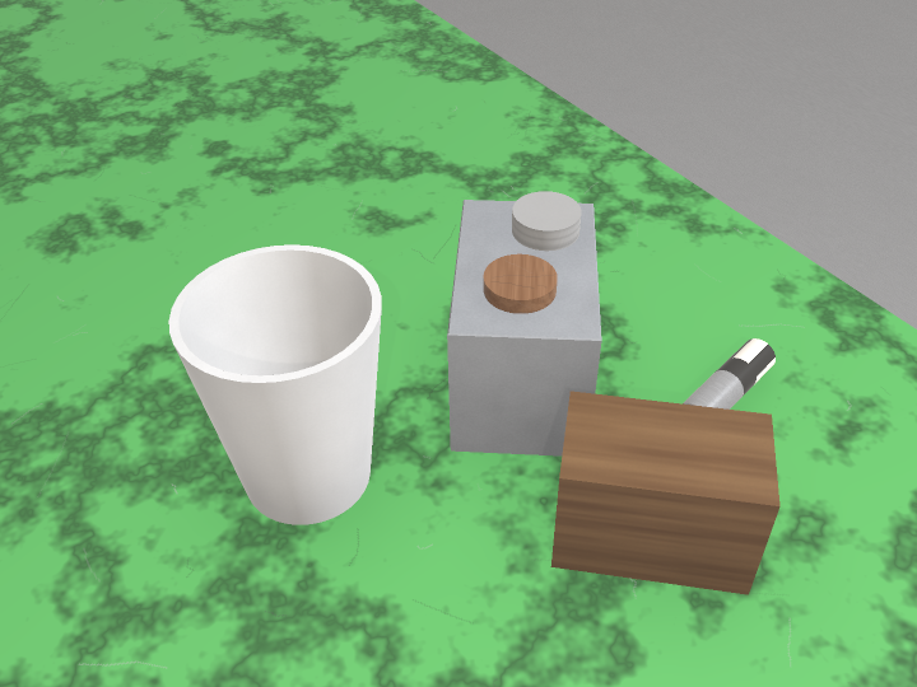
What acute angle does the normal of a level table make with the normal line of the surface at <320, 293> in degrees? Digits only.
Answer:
83
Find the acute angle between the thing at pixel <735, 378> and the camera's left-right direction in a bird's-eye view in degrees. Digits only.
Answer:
47
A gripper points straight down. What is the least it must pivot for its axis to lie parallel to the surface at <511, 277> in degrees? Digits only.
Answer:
90
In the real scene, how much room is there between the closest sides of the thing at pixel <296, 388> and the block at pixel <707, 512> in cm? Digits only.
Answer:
6.5
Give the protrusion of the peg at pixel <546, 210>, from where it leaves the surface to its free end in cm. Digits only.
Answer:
0.9
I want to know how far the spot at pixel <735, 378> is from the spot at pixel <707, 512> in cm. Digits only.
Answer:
9.5
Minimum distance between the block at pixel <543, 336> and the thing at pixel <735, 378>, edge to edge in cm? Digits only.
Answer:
3.5
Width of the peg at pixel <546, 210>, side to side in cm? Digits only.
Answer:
2.6
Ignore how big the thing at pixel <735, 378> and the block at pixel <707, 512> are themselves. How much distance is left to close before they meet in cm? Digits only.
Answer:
2.9
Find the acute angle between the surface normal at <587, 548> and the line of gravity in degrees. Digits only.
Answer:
90
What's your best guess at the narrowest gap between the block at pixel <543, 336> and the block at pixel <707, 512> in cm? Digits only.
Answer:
1.2
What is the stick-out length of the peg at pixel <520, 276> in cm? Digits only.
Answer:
0.6
